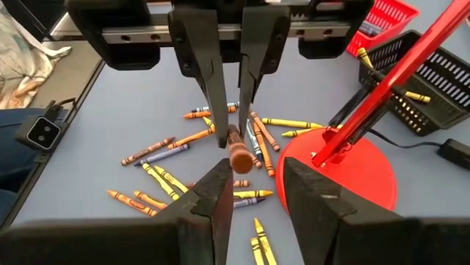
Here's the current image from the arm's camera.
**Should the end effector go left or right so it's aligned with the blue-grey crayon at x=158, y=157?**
left

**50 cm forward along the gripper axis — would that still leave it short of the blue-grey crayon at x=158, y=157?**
no

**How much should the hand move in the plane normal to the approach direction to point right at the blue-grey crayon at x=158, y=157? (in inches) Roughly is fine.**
left 5 in / down 4 in

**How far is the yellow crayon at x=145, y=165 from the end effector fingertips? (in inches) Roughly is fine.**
12 in

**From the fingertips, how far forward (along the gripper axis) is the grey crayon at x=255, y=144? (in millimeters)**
234 mm

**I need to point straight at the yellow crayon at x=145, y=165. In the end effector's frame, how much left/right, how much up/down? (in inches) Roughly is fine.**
left 6 in / down 5 in

